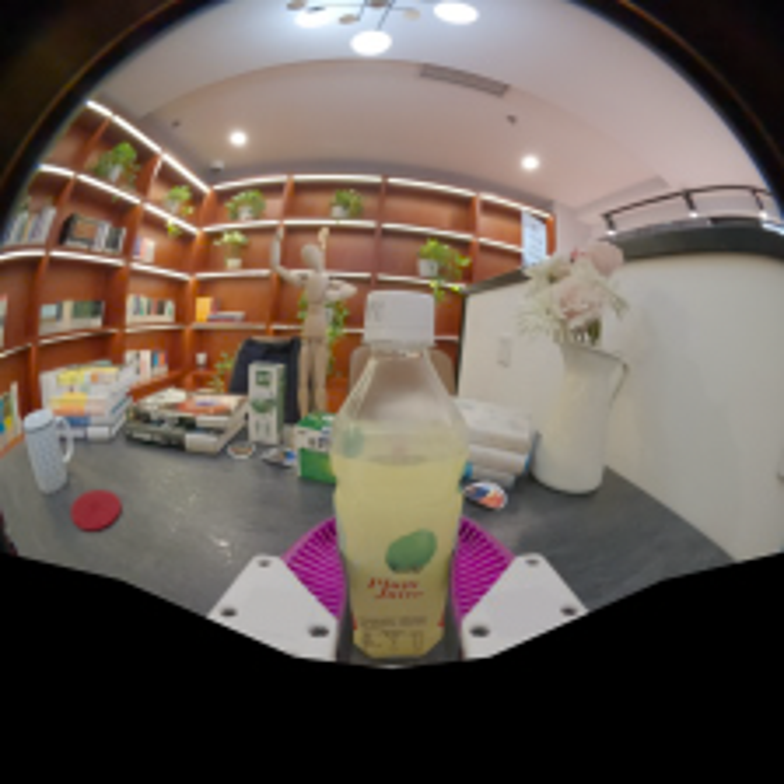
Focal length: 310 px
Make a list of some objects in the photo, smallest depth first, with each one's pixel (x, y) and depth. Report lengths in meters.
- pink flower: [579, 302]; 0.316 m
- pink flower: [603, 257]; 0.364 m
- green and white carton: [313, 435]; 0.375 m
- white pitcher vase: [572, 439]; 0.377 m
- wooden mannequin figure: [316, 285]; 0.438 m
- green and white carton: [267, 383]; 0.467 m
- green potted plant: [180, 201]; 1.564 m
- green potted plant: [246, 204]; 1.965 m
- green potted plant: [232, 239]; 2.023 m
- green potted plant: [348, 204]; 2.086 m
- book: [204, 306]; 2.192 m
- green potted plant: [439, 264]; 2.236 m
- green potted plant: [222, 372]; 2.308 m

